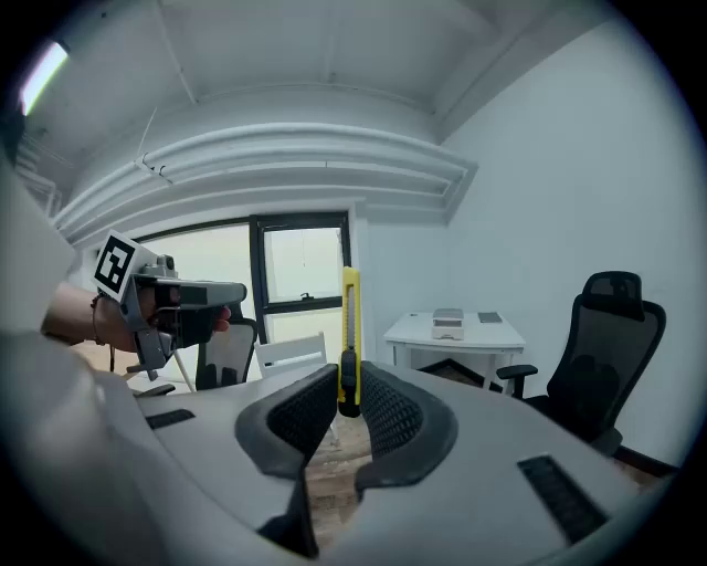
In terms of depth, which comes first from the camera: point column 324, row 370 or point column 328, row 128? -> point column 324, row 370
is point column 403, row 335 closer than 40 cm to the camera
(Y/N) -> N
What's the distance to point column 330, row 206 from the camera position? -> 142.0 cm
